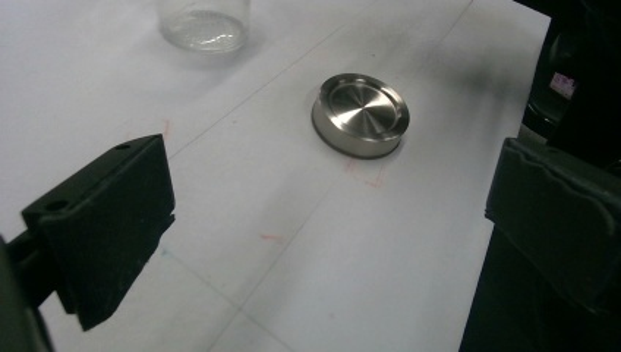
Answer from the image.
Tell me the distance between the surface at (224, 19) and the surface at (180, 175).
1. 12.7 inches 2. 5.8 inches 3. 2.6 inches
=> 2
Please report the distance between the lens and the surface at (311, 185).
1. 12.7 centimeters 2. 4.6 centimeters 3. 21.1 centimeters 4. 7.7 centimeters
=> 3
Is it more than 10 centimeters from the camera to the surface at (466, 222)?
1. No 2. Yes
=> 2
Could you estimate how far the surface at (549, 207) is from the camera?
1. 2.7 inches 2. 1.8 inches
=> 1
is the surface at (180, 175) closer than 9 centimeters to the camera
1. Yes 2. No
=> 2
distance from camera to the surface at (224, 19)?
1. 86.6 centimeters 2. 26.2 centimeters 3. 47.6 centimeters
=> 2
